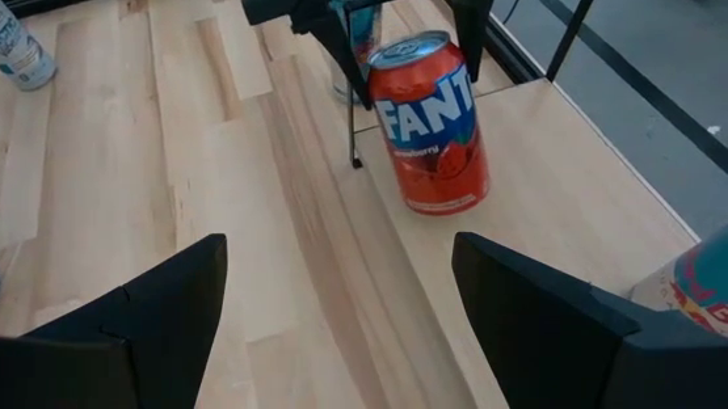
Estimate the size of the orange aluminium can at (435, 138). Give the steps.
True size ≈ 12.8 cm
Edges: (405, 39), (458, 211)
Apparent size = √((458 - 405)² + (211 - 39)²) = 180 px
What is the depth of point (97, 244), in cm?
40.7
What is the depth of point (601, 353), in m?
0.060
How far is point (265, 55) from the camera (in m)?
0.531
